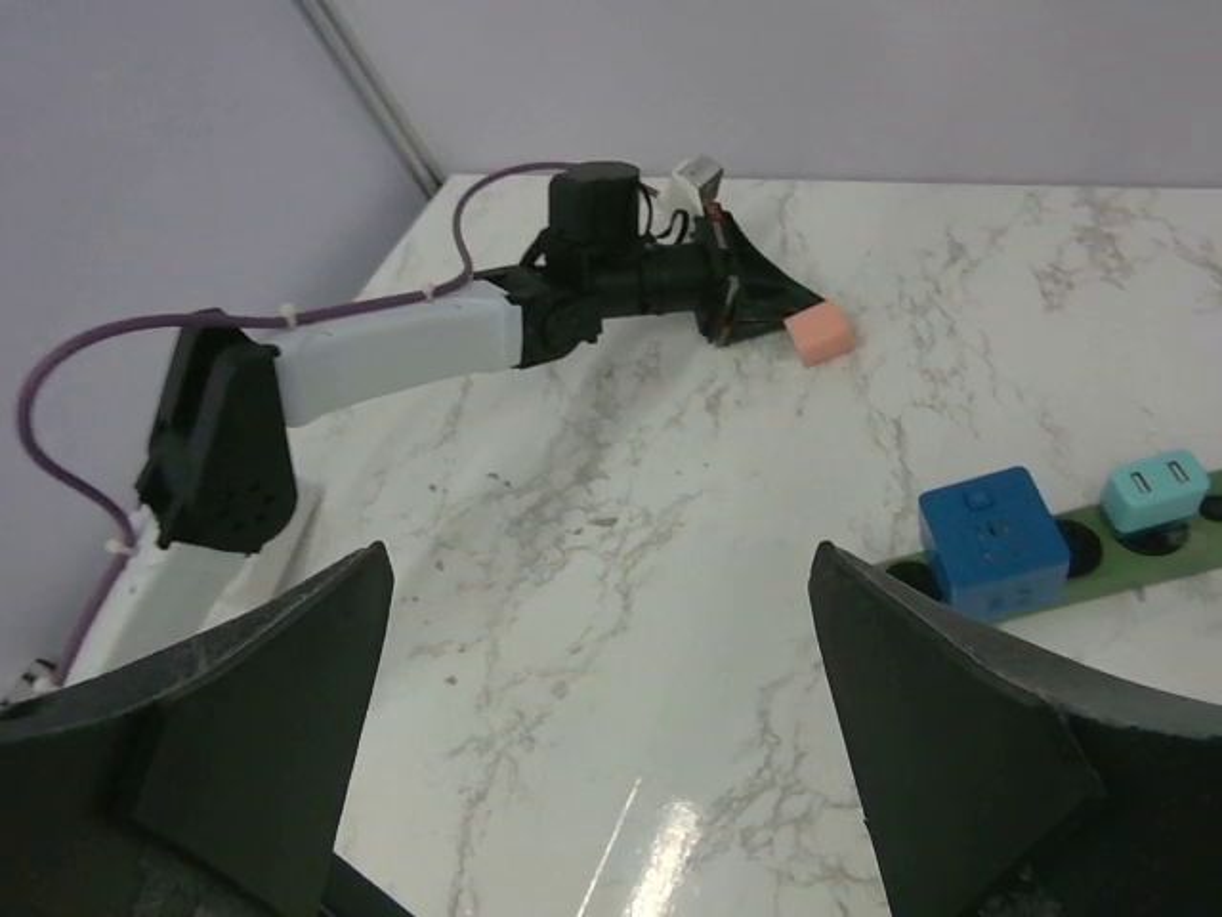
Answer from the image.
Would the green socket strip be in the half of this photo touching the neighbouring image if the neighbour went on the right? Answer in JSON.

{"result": "yes"}

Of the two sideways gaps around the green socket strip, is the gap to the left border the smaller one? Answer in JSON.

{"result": "no"}

